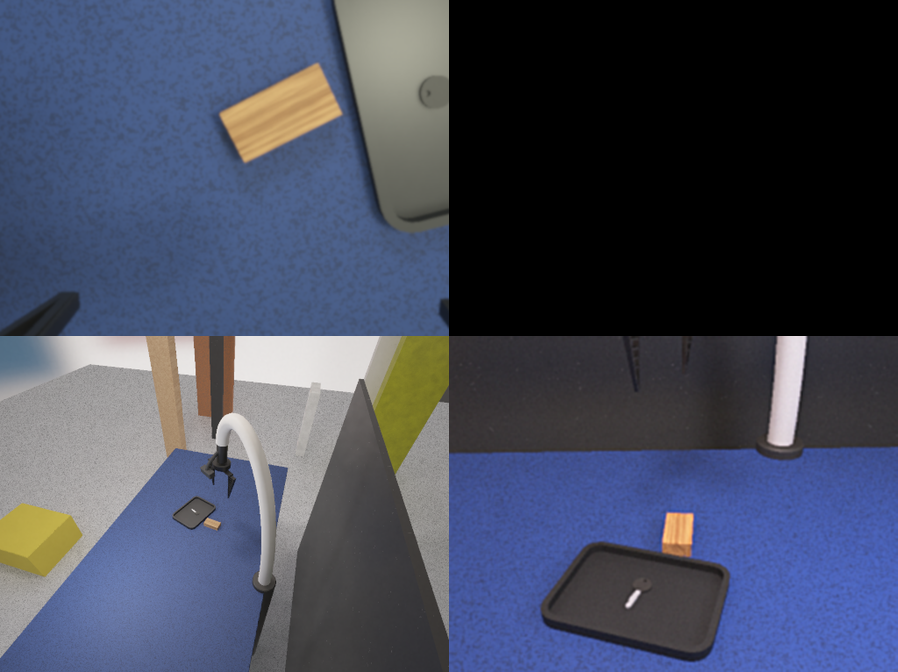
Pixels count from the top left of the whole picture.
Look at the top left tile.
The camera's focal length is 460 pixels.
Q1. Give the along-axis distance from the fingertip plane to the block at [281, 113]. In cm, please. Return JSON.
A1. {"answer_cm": 18.7}

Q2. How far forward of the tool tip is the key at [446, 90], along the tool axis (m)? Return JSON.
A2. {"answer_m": 0.203}

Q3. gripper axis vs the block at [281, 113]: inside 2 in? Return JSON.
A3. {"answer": true}

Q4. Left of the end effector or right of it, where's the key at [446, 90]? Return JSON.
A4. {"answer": "right"}

